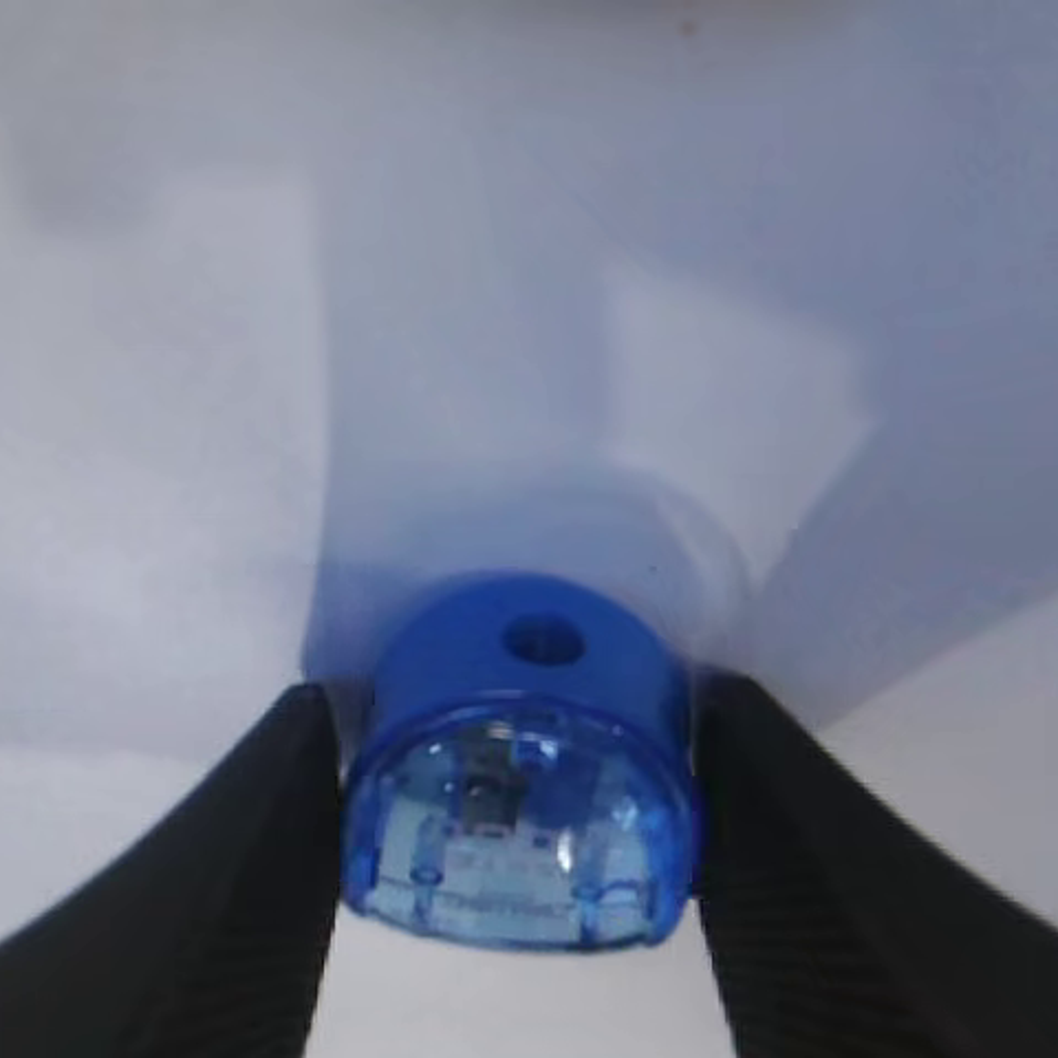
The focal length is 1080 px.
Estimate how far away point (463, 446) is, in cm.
10.3
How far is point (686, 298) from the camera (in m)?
0.094
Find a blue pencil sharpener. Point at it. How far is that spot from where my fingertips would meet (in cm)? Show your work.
Where the fingertips would meet: at (509, 714), depth ≈ 12.1 cm
Blue pencil sharpener: at (521, 781), depth ≈ 10.2 cm
Ahead = object depth − fingertip depth = 10.2 − 12.1 = -1.9 cm
Right of the fingertips ≈ 0.1 cm
Down from the fingertips ≈ 0.2 cm
Straight-line distance = √(ahead² + right² + down²) = √((-1.9)² + 0.1² + 0.2²) = 1.9 cm
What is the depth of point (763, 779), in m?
0.094
